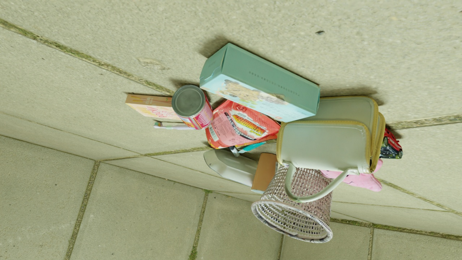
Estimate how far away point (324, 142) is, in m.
0.507
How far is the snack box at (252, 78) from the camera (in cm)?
50.4
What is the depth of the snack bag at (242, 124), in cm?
70.6
